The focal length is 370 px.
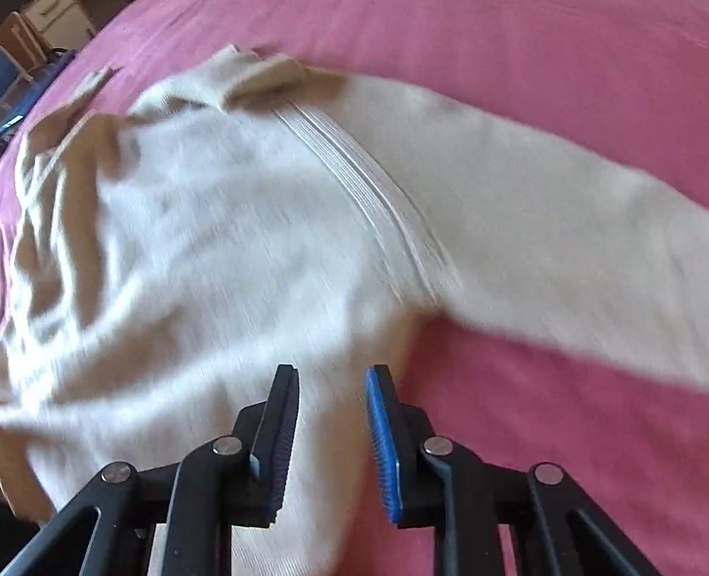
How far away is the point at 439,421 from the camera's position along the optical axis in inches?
6.46

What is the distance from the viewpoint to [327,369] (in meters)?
0.17

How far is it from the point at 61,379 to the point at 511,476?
0.860 ft

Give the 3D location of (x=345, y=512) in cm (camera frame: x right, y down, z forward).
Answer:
(-0.3, 10.5, 14.9)

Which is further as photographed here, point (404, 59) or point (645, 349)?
point (404, 59)

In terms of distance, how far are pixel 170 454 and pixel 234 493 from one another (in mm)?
128

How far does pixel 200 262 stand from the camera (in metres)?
0.20

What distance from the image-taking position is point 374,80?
0.24 meters

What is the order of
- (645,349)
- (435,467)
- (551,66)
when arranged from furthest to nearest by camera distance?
1. (551,66)
2. (645,349)
3. (435,467)

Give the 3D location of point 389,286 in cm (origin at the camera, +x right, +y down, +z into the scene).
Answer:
(1.7, -0.1, 17.8)

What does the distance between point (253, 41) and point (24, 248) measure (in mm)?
314

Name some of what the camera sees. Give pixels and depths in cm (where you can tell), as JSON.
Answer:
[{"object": "bed cover", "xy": [549, 36], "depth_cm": 22.7}, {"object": "white ribbed strip", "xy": [370, 193]}]

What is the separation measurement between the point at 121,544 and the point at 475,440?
154mm

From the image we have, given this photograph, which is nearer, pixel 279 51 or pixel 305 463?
pixel 305 463

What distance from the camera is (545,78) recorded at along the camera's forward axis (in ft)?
0.69

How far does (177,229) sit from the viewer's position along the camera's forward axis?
0.22 meters

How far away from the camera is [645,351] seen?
0.14m

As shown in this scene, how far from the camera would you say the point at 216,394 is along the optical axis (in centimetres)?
17.1
